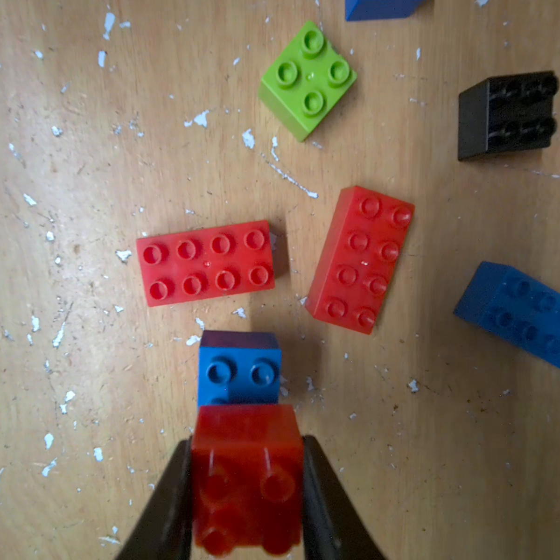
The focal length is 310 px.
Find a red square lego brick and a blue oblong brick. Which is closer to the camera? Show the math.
Red square lego brick: pixel (246, 484), depth ~ 7.7 cm
Blue oblong brick: pixel (238, 374), depth ~ 11.7 cm
Depths: 7.7 < 11.7
Closer: red square lego brick
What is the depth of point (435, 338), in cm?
18.0
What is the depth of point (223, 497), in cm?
7.6
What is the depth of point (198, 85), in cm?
15.4
